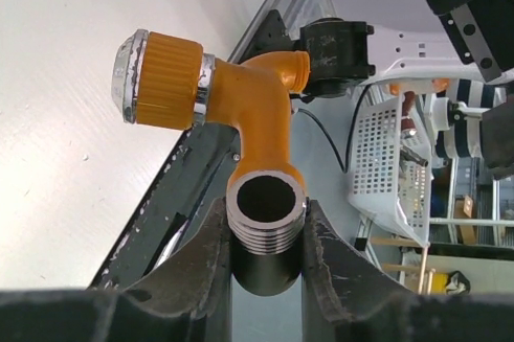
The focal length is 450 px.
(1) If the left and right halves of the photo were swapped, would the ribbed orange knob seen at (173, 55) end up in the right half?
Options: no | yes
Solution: yes
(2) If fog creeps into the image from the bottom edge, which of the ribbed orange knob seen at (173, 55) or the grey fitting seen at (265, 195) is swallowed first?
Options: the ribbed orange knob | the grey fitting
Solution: the grey fitting
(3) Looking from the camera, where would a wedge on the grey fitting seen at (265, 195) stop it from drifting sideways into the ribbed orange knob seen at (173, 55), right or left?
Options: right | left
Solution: left
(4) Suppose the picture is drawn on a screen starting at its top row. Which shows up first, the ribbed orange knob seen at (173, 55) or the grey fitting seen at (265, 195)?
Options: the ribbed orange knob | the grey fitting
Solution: the ribbed orange knob
